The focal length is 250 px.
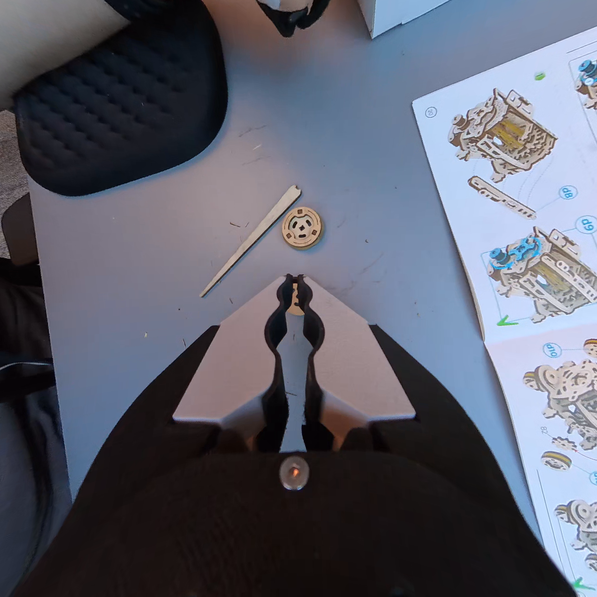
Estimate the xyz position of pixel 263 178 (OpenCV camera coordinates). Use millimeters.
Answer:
(-25, -85, 177)

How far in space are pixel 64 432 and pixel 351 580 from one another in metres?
0.283

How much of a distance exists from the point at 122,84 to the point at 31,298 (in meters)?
0.236

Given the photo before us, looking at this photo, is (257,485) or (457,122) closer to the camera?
(257,485)

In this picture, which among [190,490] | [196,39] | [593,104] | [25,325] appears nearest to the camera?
[190,490]

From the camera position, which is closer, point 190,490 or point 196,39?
point 190,490

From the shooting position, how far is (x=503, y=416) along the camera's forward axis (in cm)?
14.5

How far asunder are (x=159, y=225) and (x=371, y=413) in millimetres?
202

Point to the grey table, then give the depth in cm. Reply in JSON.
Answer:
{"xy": [355, 161], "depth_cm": 16.3}

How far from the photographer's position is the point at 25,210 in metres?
0.368

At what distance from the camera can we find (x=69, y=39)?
171 millimetres

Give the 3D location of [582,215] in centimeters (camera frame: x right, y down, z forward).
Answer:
(15.2, -4.4, 13.4)

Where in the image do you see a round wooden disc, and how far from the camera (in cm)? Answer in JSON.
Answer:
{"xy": [302, 228], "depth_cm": 16.8}

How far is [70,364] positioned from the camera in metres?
0.214

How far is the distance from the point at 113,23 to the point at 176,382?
0.242 m

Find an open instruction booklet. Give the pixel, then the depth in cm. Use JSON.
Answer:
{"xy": [516, 226], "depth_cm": 14.1}

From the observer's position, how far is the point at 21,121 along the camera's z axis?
203 millimetres

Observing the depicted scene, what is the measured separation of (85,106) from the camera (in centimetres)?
19.0

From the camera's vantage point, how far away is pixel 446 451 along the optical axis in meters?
0.057

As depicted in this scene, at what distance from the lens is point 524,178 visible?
14.1 centimetres
